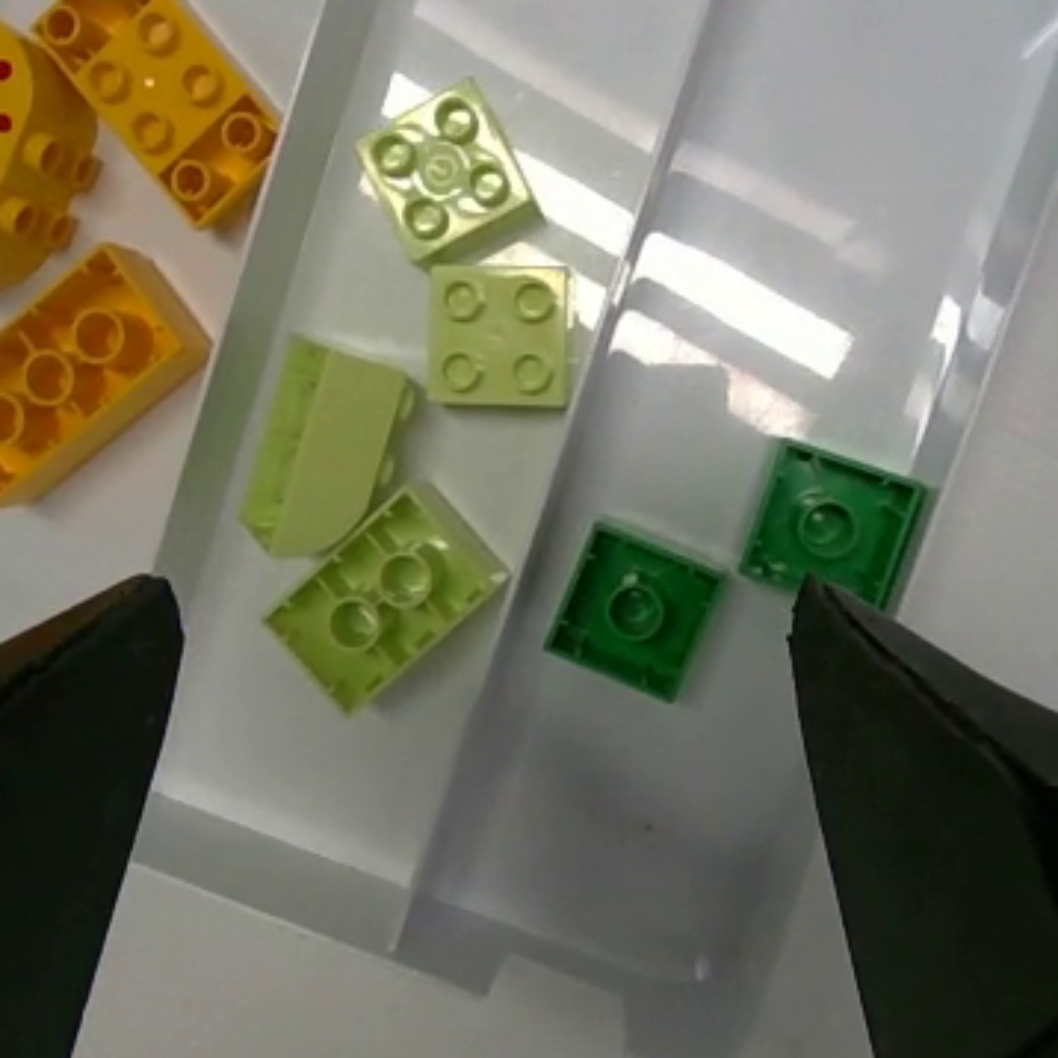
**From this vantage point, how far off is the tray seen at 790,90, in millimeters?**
270 mm.

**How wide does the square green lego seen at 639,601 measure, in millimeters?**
32 mm.

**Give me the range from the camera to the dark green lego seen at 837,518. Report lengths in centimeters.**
25.8 cm.

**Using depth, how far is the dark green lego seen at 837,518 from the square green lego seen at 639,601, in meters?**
0.048 m.

